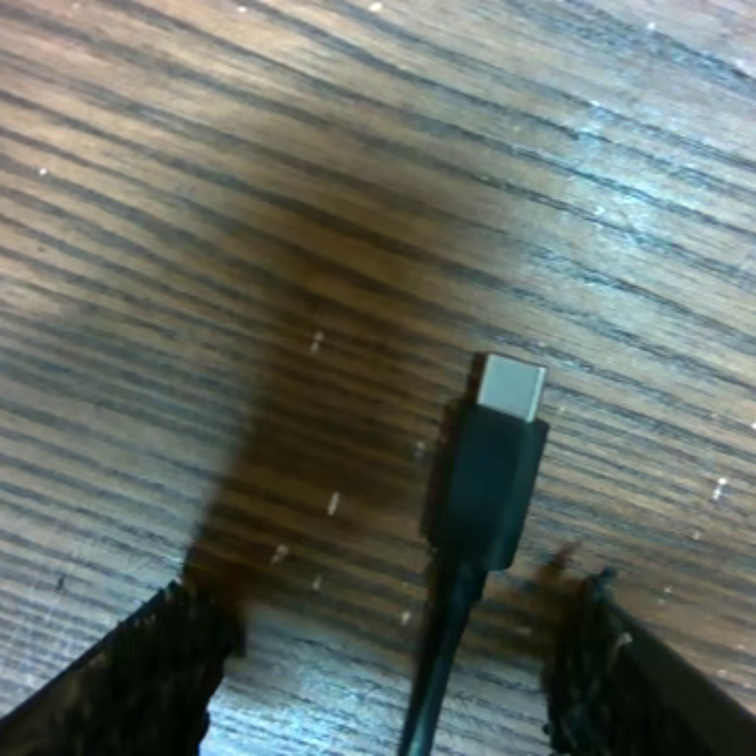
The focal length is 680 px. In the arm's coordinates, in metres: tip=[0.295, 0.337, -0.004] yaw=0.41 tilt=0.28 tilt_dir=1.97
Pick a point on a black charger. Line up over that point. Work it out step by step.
Black charger: pixel (481, 494)
Going straight down, the gripper lands at: (395, 612)
Error right in the picture ≈ 0.012 m
Error up in the picture ≈ 0.019 m
Picture right, in the arm's axes = (cos(yaw), sin(yaw)) = (cos(0.41), sin(0.41)) = (0.917, 0.399)
Picture up, in the arm's axes = (-sin(yaw), cos(yaw)) = (-0.399, 0.917)
Move = error right · picture right + error up · picture up = 0.012 · (0.917, 0.399) + 0.019 · (-0.399, 0.917) = (0.003, 0.022) m
New position = tip + move = (0.295, 0.337) + (0.003, 0.022) = (0.298, 0.359) m
Length of the move = √(0.003² + 0.022²) = 0.022 m
Lined up to begin with (within 0.02 m)? 0.022 ≥ 0.02, so no
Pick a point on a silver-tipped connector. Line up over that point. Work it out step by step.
Silver-tipped connector: pixel (507, 400)
Going straight down, the gripper lands at: (395, 612)
Error right in the picture ≈ 0.015 m
Error up in the picture ≈ 0.032 m
Picture right, in the arm's axes = (cos(yaw), sin(yaw)) = (cos(0.41), sin(0.41)) = (0.917, 0.399)
Picture up, in the arm's axes = (-sin(yaw), cos(yaw)) = (-0.399, 0.917)
Move = error right · picture right + error up · picture up = 0.015 · (0.917, 0.399) + 0.032 · (-0.399, 0.917) = (0.001, 0.035) m
New position = tip + move = (0.295, 0.337) + (0.001, 0.035) = (0.296, 0.372) m
Length of the move = √(0.001² + 0.035²) = 0.035 m
Lined up to begin with (within 0.02 m)? 0.035 ≥ 0.02, so no
